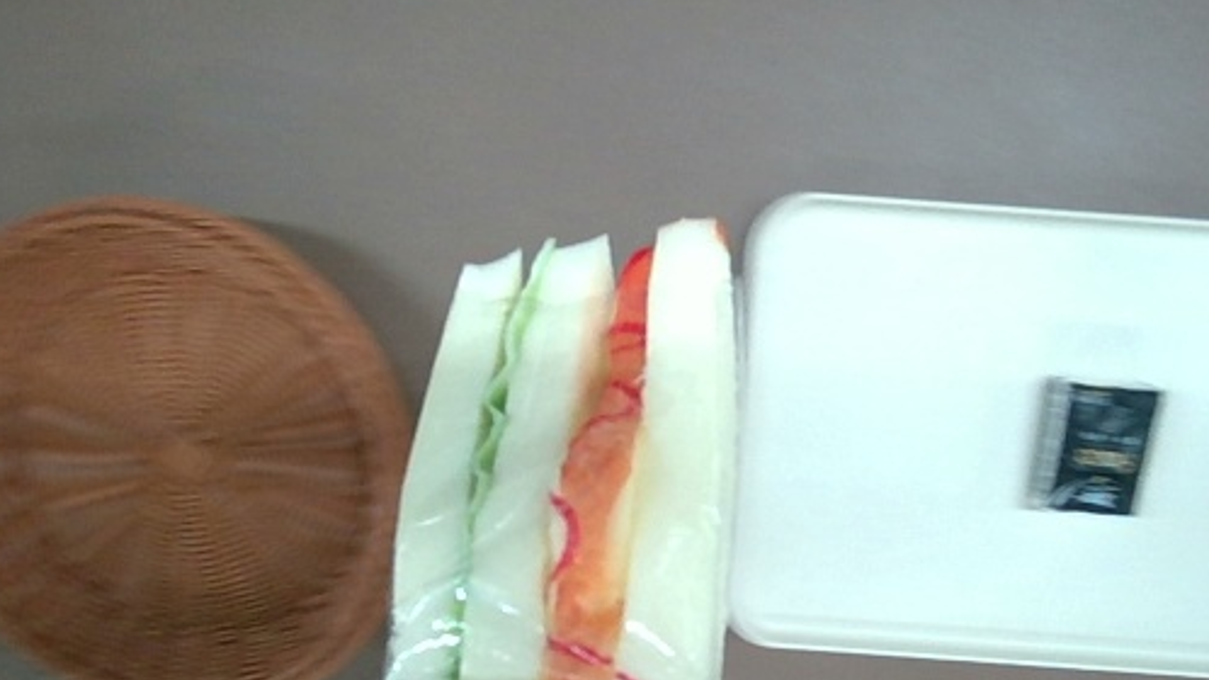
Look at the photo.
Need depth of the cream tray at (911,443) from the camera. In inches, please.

Approx. 21.5in

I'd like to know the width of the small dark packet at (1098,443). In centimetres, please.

Approx. 6.4cm

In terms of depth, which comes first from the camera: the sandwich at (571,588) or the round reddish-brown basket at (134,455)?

The sandwich

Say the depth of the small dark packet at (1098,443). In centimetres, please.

Approx. 53.6cm

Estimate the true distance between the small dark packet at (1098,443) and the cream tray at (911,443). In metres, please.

Approx. 0.105m

